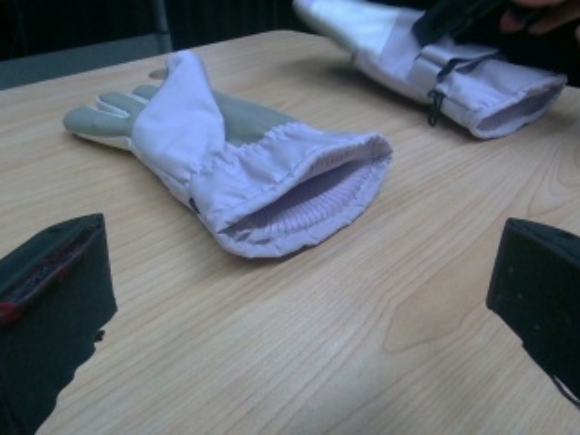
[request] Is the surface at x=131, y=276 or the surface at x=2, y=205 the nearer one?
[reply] The surface at x=131, y=276, by the look of it.
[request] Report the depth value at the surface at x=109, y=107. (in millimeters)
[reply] Its depth is about 302mm.
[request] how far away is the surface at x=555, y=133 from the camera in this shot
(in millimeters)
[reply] Looks like 310mm.
